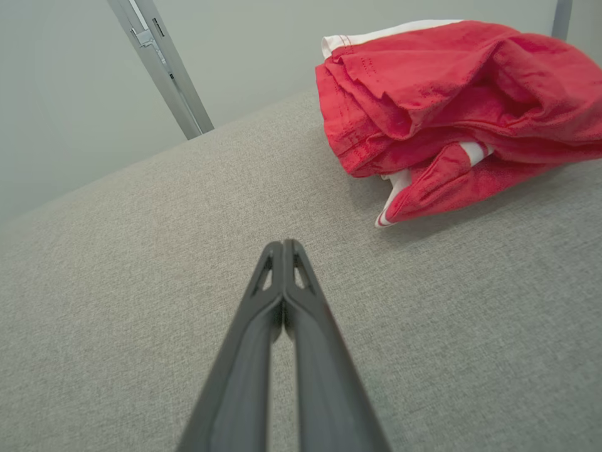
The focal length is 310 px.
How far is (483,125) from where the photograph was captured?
16.9 centimetres

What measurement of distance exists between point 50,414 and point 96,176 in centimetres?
67.7

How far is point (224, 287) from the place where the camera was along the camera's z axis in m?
0.209

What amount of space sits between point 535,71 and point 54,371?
0.331m

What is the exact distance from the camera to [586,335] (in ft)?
0.466

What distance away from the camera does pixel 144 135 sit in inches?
27.19

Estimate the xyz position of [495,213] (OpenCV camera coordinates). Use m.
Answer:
(0.116, -0.007, 0.195)

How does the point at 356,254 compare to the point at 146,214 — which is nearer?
the point at 356,254

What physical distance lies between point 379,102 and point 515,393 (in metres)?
0.157

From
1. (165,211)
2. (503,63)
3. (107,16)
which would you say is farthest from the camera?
(107,16)

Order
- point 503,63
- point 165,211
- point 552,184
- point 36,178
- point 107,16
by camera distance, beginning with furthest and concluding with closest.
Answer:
point 36,178, point 107,16, point 165,211, point 552,184, point 503,63

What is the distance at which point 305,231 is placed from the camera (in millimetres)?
223

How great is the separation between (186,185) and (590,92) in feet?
0.994

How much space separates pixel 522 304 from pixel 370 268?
0.242 feet

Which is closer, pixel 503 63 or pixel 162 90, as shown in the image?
pixel 503 63

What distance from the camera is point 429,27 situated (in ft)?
0.827

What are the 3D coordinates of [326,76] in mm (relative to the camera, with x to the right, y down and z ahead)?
(20, -115, 243)

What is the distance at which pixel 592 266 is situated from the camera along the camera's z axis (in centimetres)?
16.3

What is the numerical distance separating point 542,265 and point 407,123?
0.329 feet

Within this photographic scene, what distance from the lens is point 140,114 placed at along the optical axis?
2.173 ft

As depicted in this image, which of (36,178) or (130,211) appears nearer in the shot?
(130,211)

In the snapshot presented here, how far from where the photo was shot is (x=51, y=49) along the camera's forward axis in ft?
1.787

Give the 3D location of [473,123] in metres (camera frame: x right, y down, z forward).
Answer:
(0.090, -0.053, 0.170)
